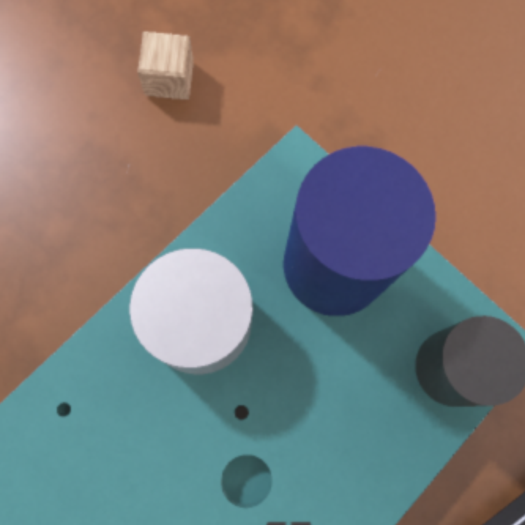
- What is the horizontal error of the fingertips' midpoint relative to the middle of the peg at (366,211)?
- 8.7 centimetres
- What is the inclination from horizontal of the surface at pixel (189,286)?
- 0°
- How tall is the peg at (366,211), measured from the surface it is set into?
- 6.2 centimetres
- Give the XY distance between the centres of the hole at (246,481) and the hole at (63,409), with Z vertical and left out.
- 7.5 centimetres
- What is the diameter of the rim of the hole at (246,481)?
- 1.9 centimetres
